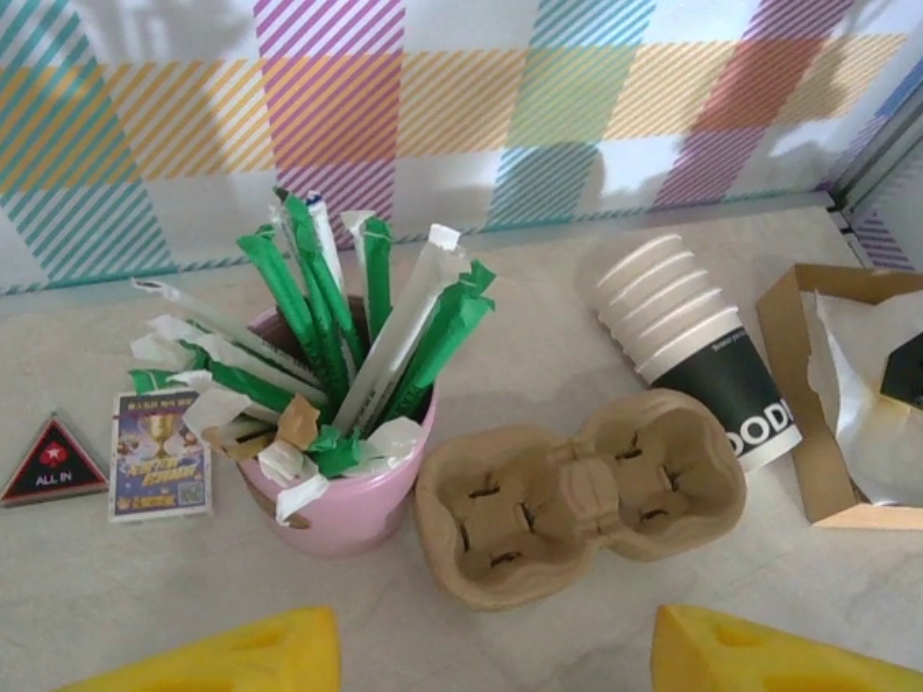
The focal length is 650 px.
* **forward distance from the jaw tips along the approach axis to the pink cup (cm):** 20.8
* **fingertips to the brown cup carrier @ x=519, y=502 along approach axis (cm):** 29.2
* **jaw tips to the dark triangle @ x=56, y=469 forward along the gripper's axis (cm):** 28.0
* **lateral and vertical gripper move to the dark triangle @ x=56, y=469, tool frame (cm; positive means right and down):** -27.8, 14.9
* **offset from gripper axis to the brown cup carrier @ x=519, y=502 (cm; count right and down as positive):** 2.0, 18.2
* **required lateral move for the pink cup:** left
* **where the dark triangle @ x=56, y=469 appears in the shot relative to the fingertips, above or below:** above
